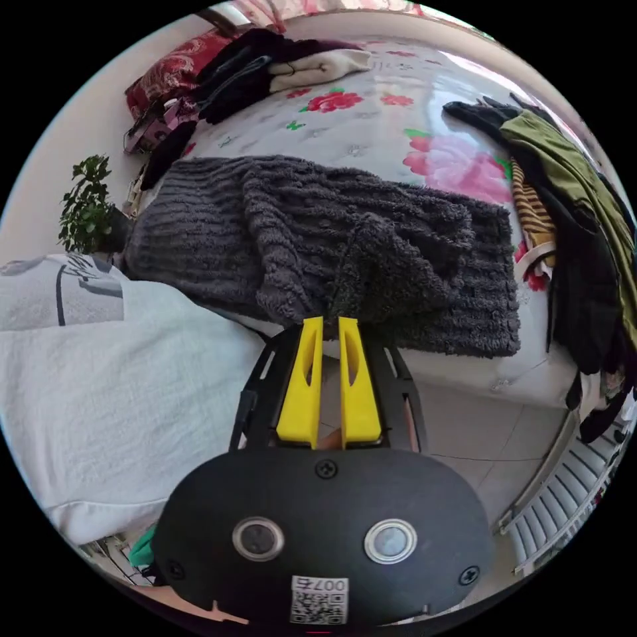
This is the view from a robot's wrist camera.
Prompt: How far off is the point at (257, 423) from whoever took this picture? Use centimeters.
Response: ~6.3cm

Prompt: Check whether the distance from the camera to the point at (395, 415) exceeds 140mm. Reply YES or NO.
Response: NO

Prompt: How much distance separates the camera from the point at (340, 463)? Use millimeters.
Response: ~45mm

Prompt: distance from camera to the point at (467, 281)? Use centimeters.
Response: ~19.6cm

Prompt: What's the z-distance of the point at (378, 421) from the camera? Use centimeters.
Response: ~6.2cm

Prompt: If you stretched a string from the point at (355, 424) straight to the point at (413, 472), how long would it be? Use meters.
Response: ~0.026m

